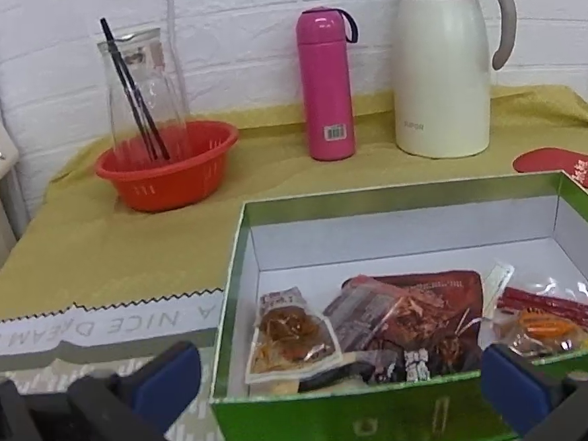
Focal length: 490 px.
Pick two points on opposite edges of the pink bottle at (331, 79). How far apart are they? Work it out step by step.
Actual span ≈ 20.0 cm
Opposite edges: (324, 7), (340, 159)
Apparent span = √((340 - 324)² + (159 - 7)²) = 153 px
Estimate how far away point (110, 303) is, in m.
0.40
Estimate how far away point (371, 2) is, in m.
0.64
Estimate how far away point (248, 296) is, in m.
0.35
